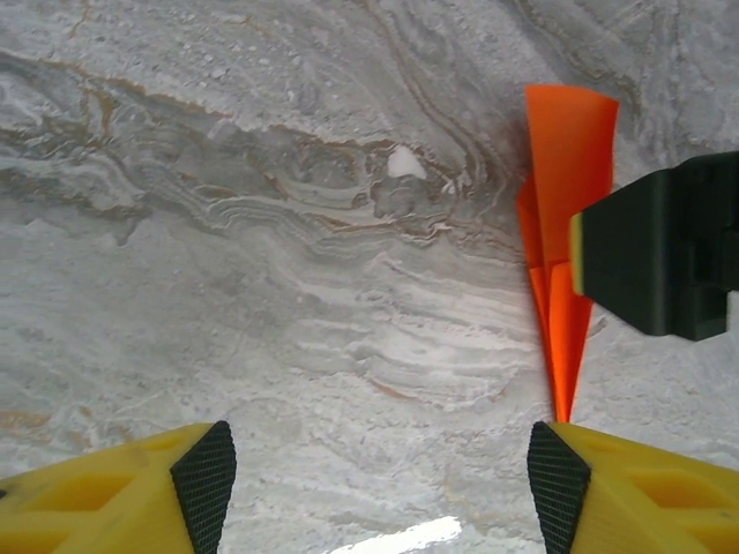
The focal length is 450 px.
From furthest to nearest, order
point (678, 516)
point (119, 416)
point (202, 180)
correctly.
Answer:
1. point (202, 180)
2. point (119, 416)
3. point (678, 516)

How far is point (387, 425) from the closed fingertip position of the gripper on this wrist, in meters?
0.117

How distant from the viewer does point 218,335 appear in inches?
7.21

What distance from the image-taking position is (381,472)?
20.0cm

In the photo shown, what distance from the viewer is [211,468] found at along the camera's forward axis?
0.082 metres

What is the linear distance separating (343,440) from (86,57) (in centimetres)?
19.0

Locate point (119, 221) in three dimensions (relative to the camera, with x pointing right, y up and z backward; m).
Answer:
(-0.100, 0.022, -0.175)

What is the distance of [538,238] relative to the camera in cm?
25.6

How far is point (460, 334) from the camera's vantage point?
0.229 meters

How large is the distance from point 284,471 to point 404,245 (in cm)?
11.5

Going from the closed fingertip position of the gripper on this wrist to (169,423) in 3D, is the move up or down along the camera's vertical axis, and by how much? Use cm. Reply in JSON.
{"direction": "down", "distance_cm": 2.0}

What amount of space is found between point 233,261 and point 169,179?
0.042 metres

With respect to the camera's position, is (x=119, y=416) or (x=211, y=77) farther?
(x=211, y=77)

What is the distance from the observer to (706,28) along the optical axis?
1.226ft

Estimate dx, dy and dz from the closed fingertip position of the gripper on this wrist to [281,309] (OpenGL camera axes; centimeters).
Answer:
(-4.2, 2.1, -10.2)

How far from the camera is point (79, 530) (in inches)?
2.17

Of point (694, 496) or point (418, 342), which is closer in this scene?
point (694, 496)

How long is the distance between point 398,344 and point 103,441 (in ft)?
0.408

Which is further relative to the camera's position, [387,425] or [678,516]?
[387,425]

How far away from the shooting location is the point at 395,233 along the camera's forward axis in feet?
0.732

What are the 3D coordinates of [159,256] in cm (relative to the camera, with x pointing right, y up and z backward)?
(-8.5, 0.8, -17.9)

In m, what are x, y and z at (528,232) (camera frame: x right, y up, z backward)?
(0.086, 0.025, -0.255)

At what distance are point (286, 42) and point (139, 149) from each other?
0.089m

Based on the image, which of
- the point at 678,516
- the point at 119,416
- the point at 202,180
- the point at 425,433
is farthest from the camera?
the point at 425,433

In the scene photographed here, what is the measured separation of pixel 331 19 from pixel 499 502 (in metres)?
0.257

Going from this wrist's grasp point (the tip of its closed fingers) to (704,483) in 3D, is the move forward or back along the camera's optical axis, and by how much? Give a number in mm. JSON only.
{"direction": "back", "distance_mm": 28}

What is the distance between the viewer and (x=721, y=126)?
35.8 cm
